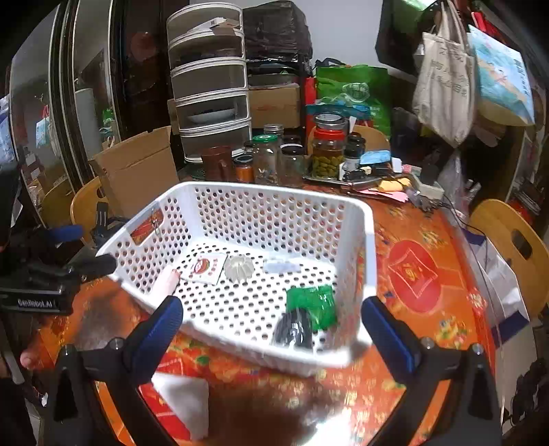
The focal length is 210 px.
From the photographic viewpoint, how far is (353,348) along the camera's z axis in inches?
4.52

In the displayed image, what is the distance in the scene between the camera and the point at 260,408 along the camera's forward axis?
175 millimetres

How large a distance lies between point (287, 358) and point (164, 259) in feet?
0.896

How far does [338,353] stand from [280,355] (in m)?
0.037

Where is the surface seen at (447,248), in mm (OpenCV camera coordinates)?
(381, 29, 340)

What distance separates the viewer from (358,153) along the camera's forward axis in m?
0.549

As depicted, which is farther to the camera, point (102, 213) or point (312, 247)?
point (102, 213)

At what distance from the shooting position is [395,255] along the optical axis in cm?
34.0

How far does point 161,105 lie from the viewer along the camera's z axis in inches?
36.64

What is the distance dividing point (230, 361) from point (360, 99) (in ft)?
3.473

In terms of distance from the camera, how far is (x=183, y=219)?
34.6cm

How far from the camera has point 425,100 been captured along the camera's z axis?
46.1 centimetres

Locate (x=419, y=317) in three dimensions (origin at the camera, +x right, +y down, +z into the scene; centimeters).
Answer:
(22.0, 12.1, 23.9)

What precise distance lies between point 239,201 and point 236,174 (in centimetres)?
26.1

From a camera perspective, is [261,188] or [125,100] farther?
[125,100]

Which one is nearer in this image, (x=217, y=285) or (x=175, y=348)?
(x=175, y=348)

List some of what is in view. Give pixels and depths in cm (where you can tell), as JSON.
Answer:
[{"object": "red-and-white sachet", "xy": [204, 268], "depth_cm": 32.6}, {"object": "green packet", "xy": [311, 305]}, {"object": "brown mug", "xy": [216, 163], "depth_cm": 50.0}, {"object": "white sponge-like block", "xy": [185, 401], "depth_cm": 15.9}, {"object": "cardboard box", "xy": [139, 168], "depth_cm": 44.7}, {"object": "white perforated basket", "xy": [364, 247], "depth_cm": 19.5}]

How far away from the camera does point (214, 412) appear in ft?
0.556
